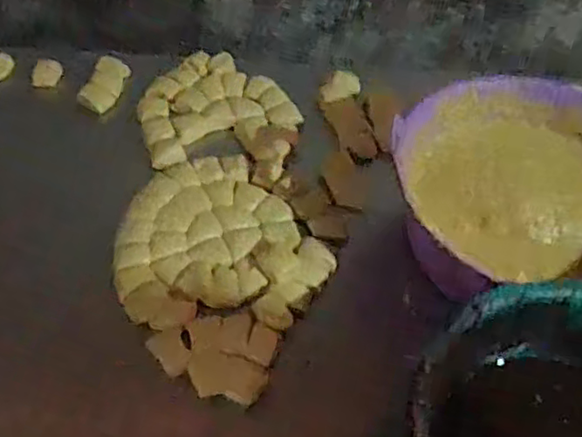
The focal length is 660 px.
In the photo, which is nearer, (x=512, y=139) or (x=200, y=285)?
(x=200, y=285)

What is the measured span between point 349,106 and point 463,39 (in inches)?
18.55

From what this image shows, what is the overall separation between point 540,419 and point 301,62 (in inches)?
31.32

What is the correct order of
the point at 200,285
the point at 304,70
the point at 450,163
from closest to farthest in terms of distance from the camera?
the point at 200,285 < the point at 450,163 < the point at 304,70

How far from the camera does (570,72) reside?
4.211 feet

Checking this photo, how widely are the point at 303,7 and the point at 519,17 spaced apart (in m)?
0.379

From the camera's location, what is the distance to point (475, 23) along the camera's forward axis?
1186 mm

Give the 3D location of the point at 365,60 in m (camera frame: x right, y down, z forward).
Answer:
(0.130, -0.282, 1.202)

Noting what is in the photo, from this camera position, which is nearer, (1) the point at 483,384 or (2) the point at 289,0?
(1) the point at 483,384

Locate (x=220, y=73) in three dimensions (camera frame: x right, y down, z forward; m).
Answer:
(-0.090, -0.179, 0.818)

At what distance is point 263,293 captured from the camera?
65.6cm

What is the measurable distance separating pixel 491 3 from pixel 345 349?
773 mm

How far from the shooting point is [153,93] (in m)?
0.801

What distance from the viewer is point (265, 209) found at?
0.714 meters

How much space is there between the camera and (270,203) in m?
0.720

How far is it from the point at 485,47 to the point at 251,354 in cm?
83.4

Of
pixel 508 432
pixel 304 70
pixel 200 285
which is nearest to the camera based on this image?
pixel 508 432

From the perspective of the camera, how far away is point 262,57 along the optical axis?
1186mm

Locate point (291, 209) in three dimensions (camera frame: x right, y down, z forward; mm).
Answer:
(-2, -9, 721)

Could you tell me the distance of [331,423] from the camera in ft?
2.010

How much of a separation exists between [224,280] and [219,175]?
0.134 meters

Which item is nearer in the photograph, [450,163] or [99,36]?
[450,163]

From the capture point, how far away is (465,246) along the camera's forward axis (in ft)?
2.261
